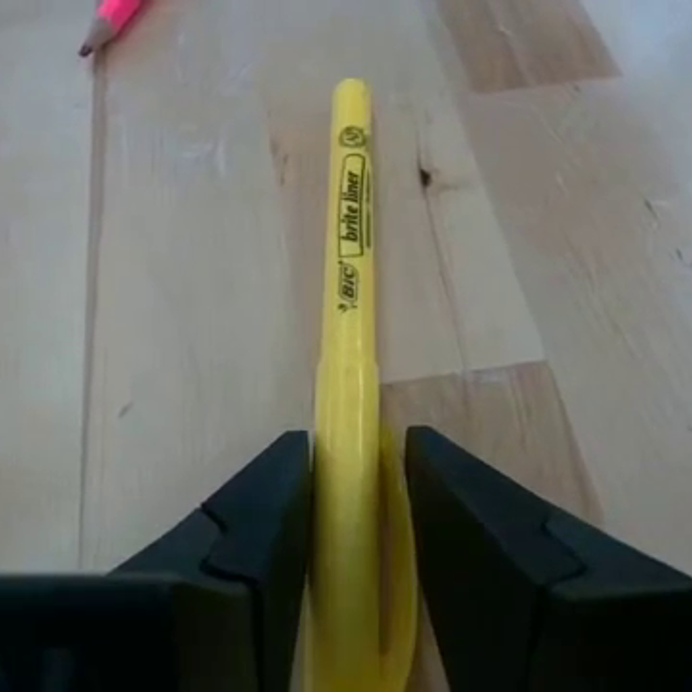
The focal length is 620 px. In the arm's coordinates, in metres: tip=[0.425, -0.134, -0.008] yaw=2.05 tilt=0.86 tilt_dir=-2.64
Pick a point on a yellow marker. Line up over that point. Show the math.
Yellow marker: pixel (341, 646)
Where the gripper would land: (362, 460)
Offset right in the picture ≈ -0.005 m
Offset up in the picture ≈ -0.030 m
Picture right, in the arm's axes = (cos(yaw), sin(yaw)) = (cos(2.05), sin(2.05)) = (-0.461, 0.887)
Picture up, in the arm's axes = (-sin(yaw), cos(yaw)) = (-0.887, -0.461)
Move = offset right * picture right + offset up * picture up = -0.005 * (-0.461, 0.887) + (-0.030) * (-0.887, -0.461) = (0.029, 0.009) m
Target = tip + move = (0.425, -0.134) + (0.029, 0.009) = (0.454, -0.125) m
Distance to move = sqrt(0.029^2 + 0.009^2) = 0.030 m
Lined up before moving (within 0.02 m)? 0.030 >= 0.02, so no
